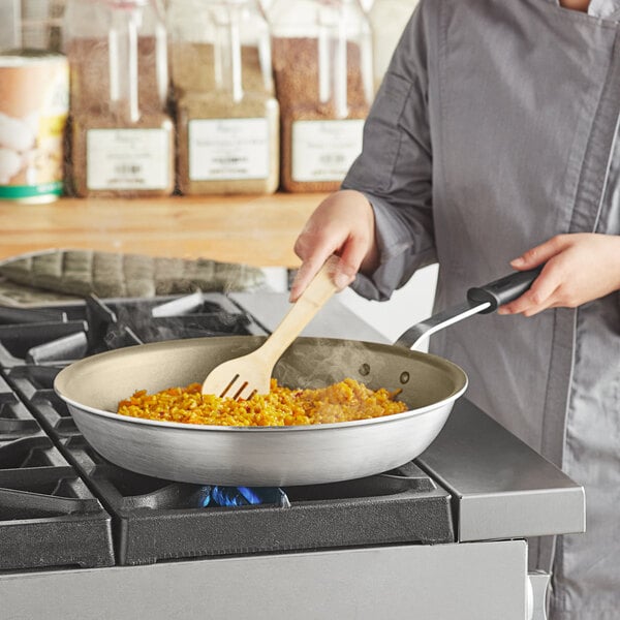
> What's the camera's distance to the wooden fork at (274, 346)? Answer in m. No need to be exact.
It's about 1.74 meters away.
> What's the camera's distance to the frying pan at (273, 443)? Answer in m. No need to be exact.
It's about 1.47 meters away.
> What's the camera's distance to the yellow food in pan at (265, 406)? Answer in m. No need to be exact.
It's about 1.62 meters away.
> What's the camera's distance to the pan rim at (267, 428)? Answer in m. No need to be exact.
It's about 1.46 meters away.
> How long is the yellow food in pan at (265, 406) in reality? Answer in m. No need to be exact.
That's around 0.26 meters.
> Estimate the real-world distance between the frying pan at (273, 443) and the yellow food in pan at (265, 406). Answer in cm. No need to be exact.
The distance is about 16 centimeters.
